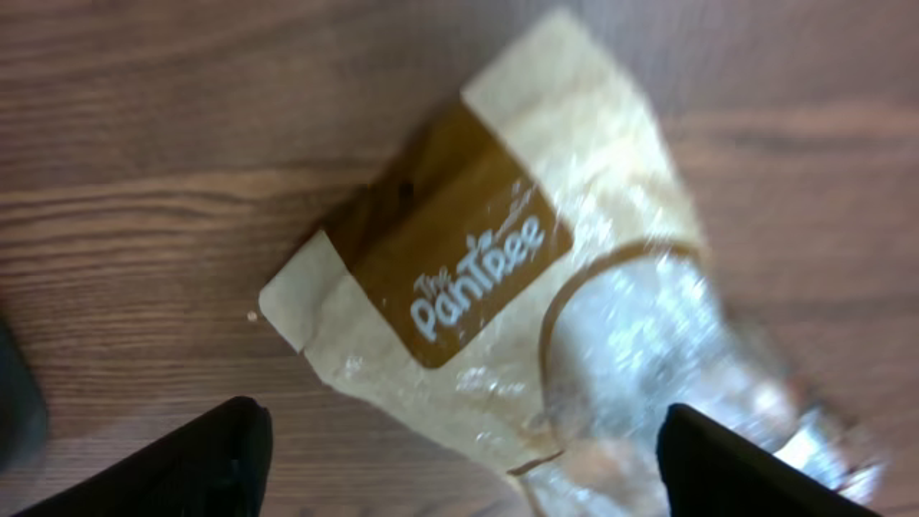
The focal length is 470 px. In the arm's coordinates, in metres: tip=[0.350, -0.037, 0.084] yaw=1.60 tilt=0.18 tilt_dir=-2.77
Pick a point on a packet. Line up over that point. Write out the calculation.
Packet: at (493, 300)
Spot straight below the gripper: (470, 299)
Offset right in the picture ≈ 0.008 m
Offset up in the picture ≈ 0.000 m
Picture right, in the arm's axes = (cos(yaw), sin(yaw)) = (cos(1.60), sin(1.60)) = (-0.029, 1.000)
Picture up, in the arm's axes = (-sin(yaw), cos(yaw)) = (-1.000, -0.029)
Move = offset right * picture right + offset up * picture up = 0.008 * (-0.029, 1.000) + 0.000 * (-1.000, -0.029) = (0.000, 0.008) m
New position = tip + move = (0.350, -0.037) + (0.000, 0.008) = (0.350, -0.029) m
Length of the move = sqrt(0.000^2 + 0.008^2) = 0.008 m
Already lined up (within 0.02 m)? 0.008 < 0.02, so yes
